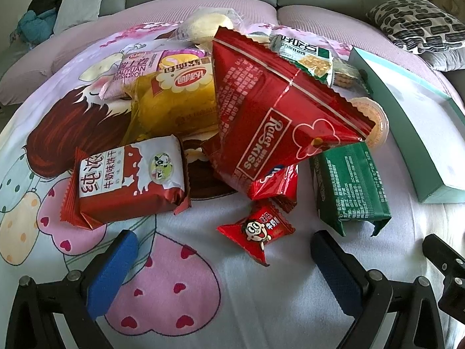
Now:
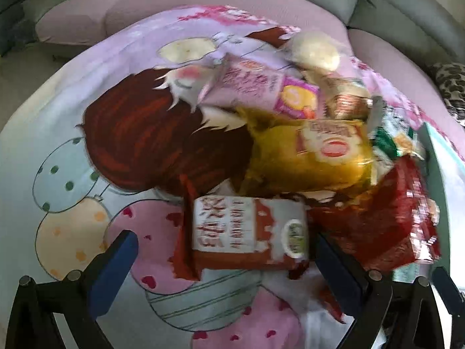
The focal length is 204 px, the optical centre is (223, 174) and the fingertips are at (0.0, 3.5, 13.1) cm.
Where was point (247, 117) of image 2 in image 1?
[132, 94]
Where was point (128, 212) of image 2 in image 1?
[52, 193]
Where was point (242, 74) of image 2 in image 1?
[129, 64]
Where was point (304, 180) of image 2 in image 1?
[175, 117]
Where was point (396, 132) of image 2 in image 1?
[301, 55]
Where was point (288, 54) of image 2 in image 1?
[183, 37]
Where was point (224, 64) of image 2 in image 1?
[120, 64]
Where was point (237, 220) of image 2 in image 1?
[110, 166]
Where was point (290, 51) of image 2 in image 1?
[183, 35]
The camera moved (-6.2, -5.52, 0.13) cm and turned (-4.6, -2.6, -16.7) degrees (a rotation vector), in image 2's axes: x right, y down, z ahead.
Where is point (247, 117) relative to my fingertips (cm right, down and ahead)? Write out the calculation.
In image 1: (132, 94)
Lens distortion: too large to triangulate
Depth by eye ~ 14.0 cm
Right of the camera = (x - centre x) * depth / focal length = (247 - 223) * 14.0 / 204 = 1.6 cm
Down from the camera = (y - centre y) * depth / focal length = (117 - 174) * 14.0 / 204 = -3.9 cm
Offset = (right, down, depth) - fingertips = (1.6, -3.9, 14.0) - (0.0, 3.5, 13.1) = (1.6, -7.4, 0.9) cm
If I closed now, would that point be between the fingertips? no
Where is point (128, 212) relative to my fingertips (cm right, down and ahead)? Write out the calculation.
In image 1: (52, 193)
Lens distortion: too large to triangulate
Depth by eye ~ 11.5 cm
Right of the camera ~ -5.9 cm
Down from the camera ~ 2.4 cm
Offset = (right, down, depth) - fingertips = (-5.9, 2.4, 11.5) - (0.0, 3.5, 13.1) = (-5.9, -1.1, -1.6) cm
If I closed now, would that point be between the fingertips? no
